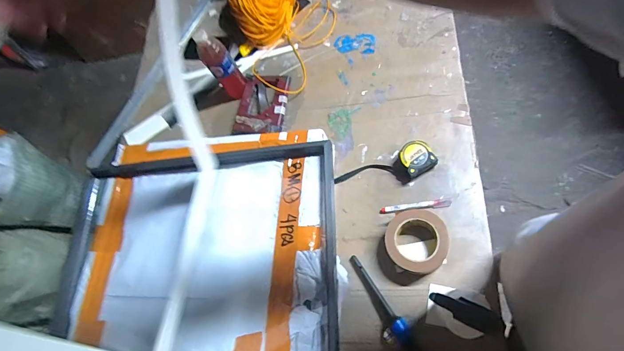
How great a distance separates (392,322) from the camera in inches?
25.68

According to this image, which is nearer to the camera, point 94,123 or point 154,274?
point 154,274

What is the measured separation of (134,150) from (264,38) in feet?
1.44

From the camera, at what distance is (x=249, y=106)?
903 mm

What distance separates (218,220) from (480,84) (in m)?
1.37

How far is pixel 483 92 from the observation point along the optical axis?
5.131ft

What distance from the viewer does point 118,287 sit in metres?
0.76

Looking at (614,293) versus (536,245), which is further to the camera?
(536,245)

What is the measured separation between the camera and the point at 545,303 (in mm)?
449

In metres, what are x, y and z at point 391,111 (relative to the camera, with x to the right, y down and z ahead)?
(0.182, -0.147, 0.798)

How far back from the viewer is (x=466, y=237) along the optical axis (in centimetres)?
66.3

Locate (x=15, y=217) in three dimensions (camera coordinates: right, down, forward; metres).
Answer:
(-0.975, 0.139, 1.212)

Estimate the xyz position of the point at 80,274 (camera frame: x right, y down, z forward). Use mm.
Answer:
(-508, 218, 806)

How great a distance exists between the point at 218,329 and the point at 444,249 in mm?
445

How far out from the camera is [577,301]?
36.9cm

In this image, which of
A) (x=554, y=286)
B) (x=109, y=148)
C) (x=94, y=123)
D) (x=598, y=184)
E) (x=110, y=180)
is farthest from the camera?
(x=94, y=123)

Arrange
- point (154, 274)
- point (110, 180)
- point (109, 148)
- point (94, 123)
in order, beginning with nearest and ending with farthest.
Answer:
point (154, 274) < point (110, 180) < point (109, 148) < point (94, 123)

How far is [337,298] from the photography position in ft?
2.09

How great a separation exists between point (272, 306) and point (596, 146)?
1.46 meters

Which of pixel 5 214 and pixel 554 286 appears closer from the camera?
pixel 554 286

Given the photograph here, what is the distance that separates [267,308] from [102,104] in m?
2.00

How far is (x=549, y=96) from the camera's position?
145.6cm

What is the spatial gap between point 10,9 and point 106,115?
2.26 metres
